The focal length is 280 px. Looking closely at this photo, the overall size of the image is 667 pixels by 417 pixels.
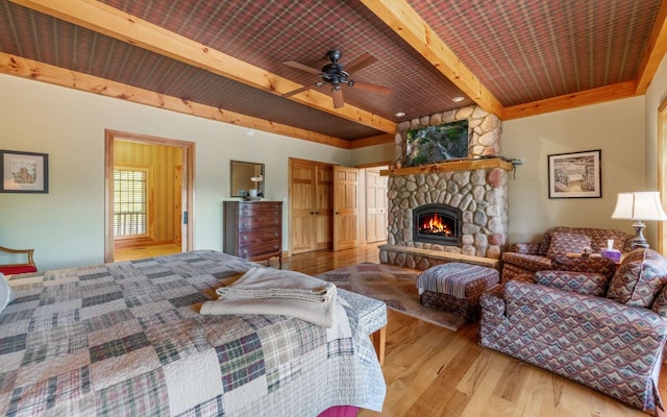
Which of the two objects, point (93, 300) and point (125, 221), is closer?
point (93, 300)

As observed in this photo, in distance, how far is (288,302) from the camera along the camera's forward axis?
3.70 feet

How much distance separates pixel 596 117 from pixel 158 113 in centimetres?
621

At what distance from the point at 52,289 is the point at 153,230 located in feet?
21.1

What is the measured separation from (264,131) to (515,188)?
4.53 m

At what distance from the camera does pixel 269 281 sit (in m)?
1.34

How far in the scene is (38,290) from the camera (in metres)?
1.40

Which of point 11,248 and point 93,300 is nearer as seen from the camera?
point 93,300

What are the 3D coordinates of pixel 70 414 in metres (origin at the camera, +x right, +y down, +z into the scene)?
(-0.61, 0.48, 0.64)

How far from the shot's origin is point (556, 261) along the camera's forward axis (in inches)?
80.1

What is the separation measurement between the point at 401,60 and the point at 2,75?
14.3ft

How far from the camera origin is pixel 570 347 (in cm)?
179

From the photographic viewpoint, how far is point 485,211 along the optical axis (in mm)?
4297

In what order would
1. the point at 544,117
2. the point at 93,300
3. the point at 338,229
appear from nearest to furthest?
1. the point at 93,300
2. the point at 544,117
3. the point at 338,229

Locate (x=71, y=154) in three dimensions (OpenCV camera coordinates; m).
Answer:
(-3.24, -0.66, 3.44)

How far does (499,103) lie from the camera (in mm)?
4344

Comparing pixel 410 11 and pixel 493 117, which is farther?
pixel 493 117

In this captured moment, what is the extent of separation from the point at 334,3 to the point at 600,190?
4.22m

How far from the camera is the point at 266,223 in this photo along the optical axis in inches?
196

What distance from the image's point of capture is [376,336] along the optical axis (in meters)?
1.66

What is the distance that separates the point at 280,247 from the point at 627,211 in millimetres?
4629

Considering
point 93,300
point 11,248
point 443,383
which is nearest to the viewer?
point 93,300

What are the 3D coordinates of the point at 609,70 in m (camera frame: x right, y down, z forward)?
(3.22, -1.61, 3.25)
